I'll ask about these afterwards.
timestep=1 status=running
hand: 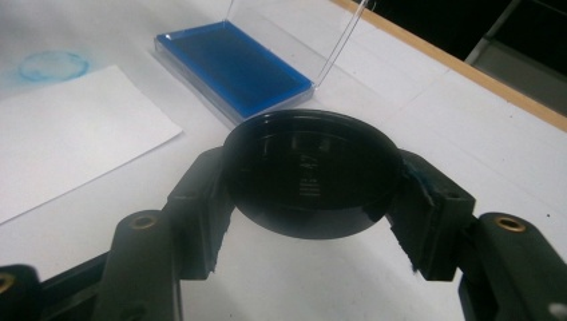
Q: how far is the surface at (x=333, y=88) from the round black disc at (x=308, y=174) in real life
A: 23 centimeters
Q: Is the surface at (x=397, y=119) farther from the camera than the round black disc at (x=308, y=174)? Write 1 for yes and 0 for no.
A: 1
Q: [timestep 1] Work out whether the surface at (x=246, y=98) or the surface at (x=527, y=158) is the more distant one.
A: the surface at (x=527, y=158)
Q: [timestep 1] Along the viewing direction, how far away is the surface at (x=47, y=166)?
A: 18 centimeters
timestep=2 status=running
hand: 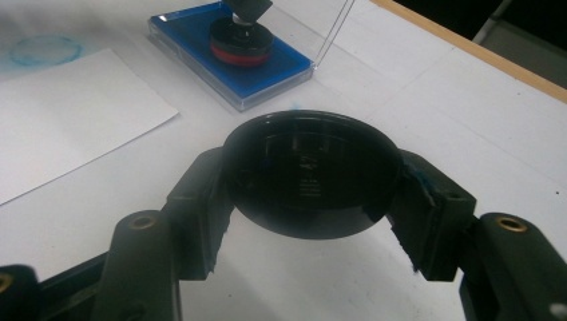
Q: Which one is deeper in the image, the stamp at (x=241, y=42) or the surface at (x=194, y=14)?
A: the surface at (x=194, y=14)
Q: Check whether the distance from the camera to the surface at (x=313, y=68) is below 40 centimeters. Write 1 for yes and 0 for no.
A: 1
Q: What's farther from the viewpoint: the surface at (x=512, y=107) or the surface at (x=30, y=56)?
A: the surface at (x=512, y=107)
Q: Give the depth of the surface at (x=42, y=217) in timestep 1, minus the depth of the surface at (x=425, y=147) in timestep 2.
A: -8 centimeters
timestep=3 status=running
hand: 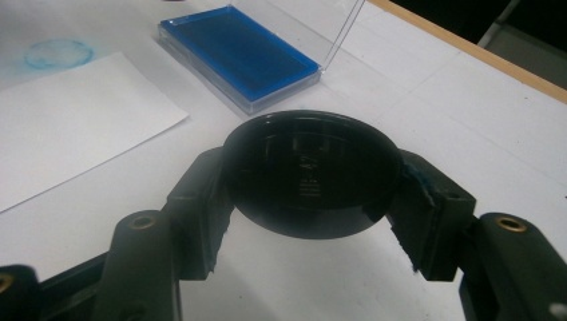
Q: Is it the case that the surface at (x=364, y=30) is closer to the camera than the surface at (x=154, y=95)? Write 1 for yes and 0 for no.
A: 0
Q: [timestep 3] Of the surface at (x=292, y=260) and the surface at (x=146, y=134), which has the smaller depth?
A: the surface at (x=292, y=260)
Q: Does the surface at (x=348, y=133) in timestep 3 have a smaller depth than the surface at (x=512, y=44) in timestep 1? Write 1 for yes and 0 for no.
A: 1
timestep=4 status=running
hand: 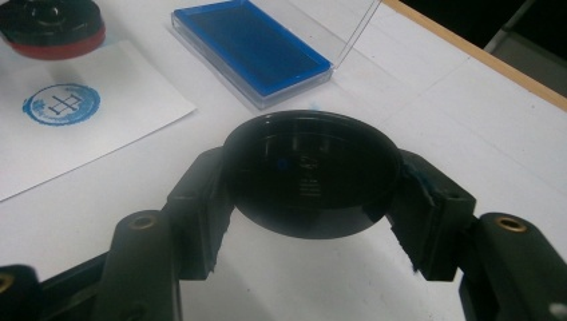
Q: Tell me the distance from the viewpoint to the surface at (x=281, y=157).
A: 10 centimeters
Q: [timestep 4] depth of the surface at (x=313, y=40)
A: 32 centimeters
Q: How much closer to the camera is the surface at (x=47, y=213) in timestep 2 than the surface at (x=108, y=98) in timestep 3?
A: 6 centimeters
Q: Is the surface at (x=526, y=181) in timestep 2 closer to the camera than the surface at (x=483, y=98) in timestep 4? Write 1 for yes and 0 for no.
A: 1
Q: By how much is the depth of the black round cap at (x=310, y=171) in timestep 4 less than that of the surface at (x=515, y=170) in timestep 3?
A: 15 centimeters
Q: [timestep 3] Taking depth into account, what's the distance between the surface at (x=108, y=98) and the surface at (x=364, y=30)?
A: 30 centimeters
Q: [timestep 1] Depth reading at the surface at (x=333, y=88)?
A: 30 centimeters
